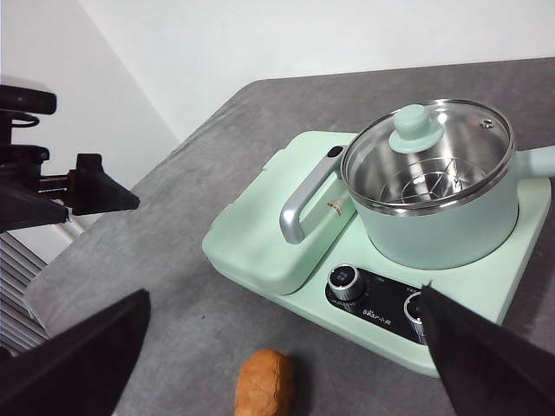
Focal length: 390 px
<question>need width of the lid seen at [430, 156]
Use cm.</question>
<answer>9.6 cm</answer>
<question>How far away does the potato seen at [264, 389] sit from the point where this was shot? Use cm.</question>
<answer>38.0 cm</answer>
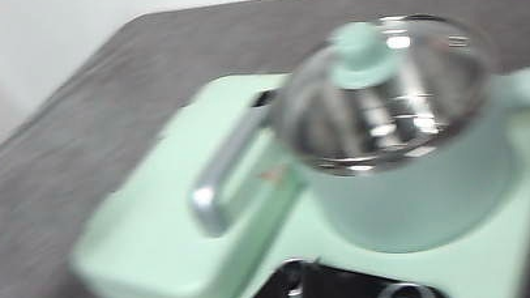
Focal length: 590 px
<question>How far away does the lid seen at [396, 84] sit from the point where this was shot? Use cm.</question>
<answer>38.7 cm</answer>
